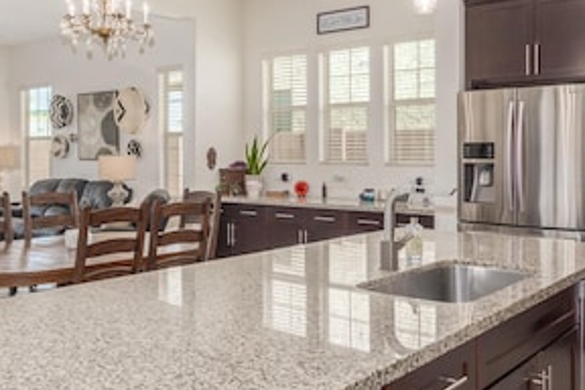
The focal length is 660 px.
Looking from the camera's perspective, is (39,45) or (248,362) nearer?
(248,362)

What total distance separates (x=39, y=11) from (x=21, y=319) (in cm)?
645

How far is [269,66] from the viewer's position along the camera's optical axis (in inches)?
264

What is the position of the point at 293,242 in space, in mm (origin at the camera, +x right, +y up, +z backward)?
(13, -402, -5744)

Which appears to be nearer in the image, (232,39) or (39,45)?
(232,39)

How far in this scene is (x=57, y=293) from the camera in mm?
2032

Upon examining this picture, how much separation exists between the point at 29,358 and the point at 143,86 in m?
6.73

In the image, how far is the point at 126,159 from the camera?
21.2 ft

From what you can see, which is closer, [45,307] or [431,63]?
[45,307]

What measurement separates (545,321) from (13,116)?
944 centimetres

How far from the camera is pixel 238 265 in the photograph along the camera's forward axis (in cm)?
244

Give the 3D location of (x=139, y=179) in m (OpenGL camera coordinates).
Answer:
(-1.81, 0.20, -7.81)

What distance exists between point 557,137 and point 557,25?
775 millimetres

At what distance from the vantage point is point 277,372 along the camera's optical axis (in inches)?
51.1

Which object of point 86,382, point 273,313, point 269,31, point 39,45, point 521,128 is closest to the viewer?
point 86,382

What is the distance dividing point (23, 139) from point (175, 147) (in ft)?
11.9

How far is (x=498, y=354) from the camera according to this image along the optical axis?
5.96ft

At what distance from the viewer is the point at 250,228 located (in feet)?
20.3

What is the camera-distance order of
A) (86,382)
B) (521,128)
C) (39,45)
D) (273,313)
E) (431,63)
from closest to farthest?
(86,382)
(273,313)
(521,128)
(431,63)
(39,45)

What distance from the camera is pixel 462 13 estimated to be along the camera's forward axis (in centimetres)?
461

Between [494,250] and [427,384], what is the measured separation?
1332mm

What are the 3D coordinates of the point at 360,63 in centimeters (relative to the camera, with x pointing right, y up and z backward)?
(64, 123, -603)

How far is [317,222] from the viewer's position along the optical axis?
18.5 feet
